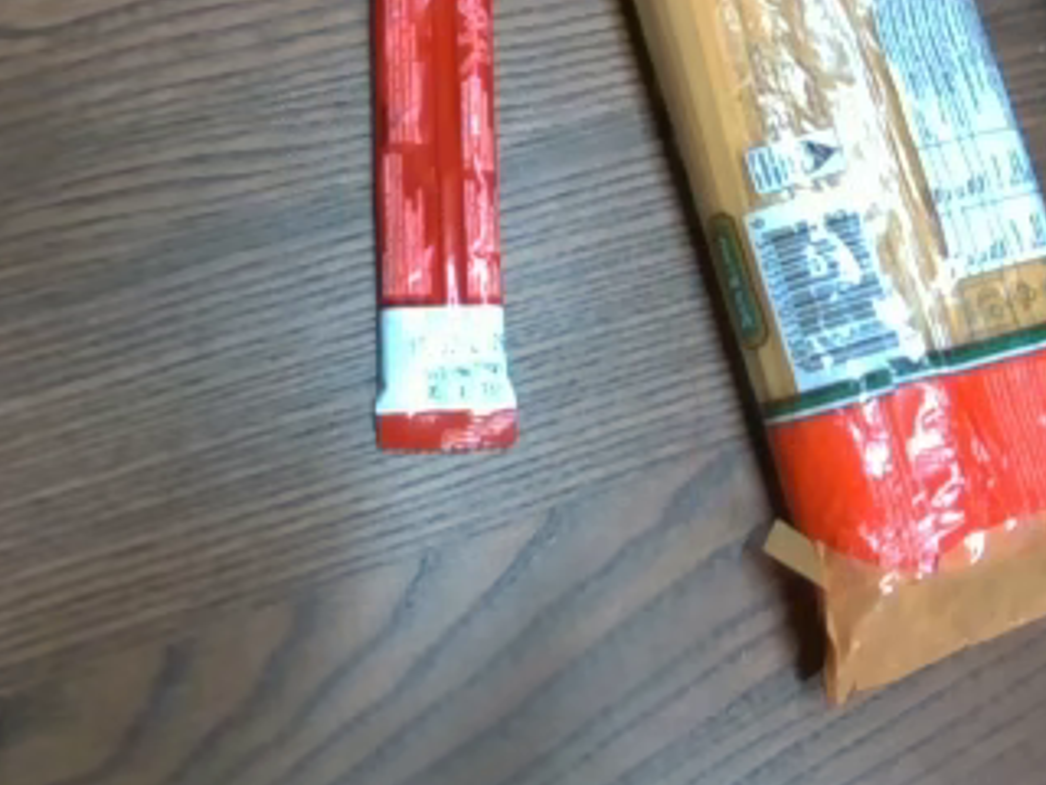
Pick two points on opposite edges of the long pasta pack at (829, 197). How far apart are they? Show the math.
Real span ≈ 7.9 cm
Edge pixels: (707, 237), (1018, 137)
Apparent span = √((1018 − 707)² + (237 − 137)²) = 327 px
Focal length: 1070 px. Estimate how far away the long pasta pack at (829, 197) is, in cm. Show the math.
Distance = focal length × real span ÷ apparent span = 1070 × 7.9 ÷ 327 = 25.9 cm
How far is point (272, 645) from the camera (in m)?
0.247
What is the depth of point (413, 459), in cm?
25.7
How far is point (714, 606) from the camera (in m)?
0.264
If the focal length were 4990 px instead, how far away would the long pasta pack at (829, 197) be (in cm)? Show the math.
Distance = focal length × real span ÷ apparent span = 4990 × 7.9 ÷ 327 = 120.6 cm
